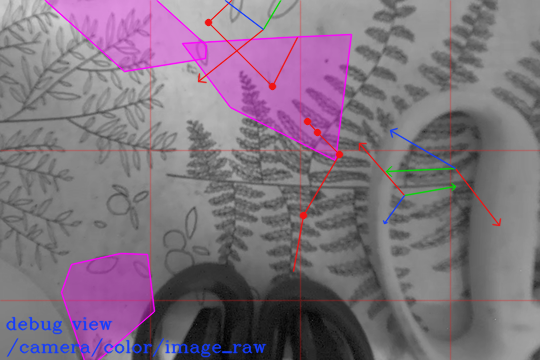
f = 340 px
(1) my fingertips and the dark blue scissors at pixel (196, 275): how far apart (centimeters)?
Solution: 2.2cm.
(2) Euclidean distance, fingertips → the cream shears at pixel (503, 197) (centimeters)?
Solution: 7.0cm.
